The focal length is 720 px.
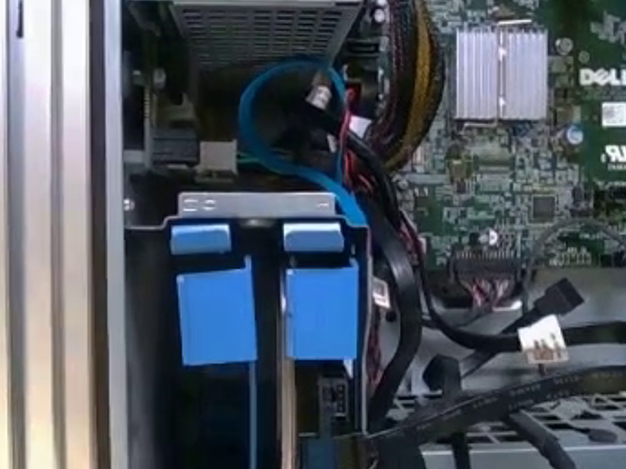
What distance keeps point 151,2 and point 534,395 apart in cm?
15.3

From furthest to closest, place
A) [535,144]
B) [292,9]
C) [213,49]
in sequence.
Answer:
[535,144], [213,49], [292,9]

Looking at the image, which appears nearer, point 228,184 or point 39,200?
point 228,184

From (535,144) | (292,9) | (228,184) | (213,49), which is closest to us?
(292,9)

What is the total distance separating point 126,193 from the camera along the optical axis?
7.88 inches

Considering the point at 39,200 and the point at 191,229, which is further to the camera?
the point at 39,200

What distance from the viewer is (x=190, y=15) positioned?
20.0 cm

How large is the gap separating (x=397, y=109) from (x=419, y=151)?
2.75 inches

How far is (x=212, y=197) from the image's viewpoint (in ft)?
0.658

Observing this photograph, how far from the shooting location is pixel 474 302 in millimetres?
339

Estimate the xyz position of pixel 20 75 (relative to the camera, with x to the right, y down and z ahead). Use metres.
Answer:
(-0.142, -0.077, 0.347)

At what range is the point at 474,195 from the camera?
1.132 feet

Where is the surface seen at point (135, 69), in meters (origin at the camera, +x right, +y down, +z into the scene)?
(-0.052, -0.048, 0.212)

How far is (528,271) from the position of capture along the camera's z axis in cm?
34.4

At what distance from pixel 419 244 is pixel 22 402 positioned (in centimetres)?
20.8

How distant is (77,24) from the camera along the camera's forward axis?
0.347 meters

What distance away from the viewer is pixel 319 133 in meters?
0.269

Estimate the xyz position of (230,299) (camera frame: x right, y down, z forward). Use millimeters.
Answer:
(-23, 18, 201)

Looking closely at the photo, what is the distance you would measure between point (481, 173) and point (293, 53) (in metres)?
0.135

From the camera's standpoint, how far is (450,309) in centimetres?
34.3

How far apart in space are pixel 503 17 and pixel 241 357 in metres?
0.225

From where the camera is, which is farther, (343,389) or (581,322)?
(581,322)

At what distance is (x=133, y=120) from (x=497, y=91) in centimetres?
19.2
